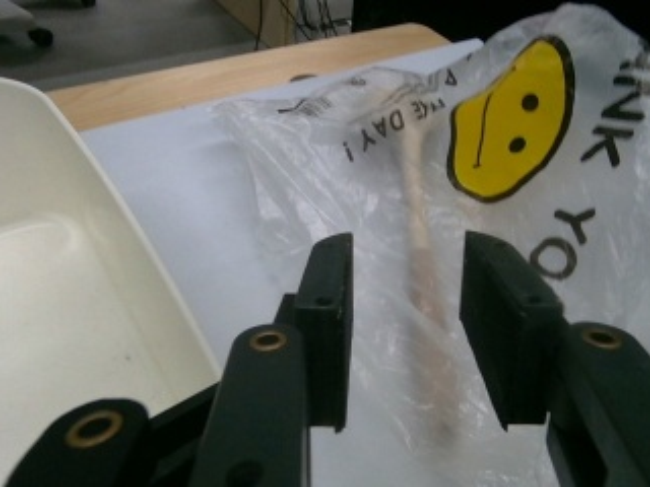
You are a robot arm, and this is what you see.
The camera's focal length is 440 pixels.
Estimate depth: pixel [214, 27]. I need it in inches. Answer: 69.0 inches
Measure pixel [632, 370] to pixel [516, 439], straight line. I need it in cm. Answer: 20.4 centimetres
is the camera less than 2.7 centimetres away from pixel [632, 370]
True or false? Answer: False
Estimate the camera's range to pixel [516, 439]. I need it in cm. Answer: 23.1 centimetres
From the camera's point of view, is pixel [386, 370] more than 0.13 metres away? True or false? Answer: True
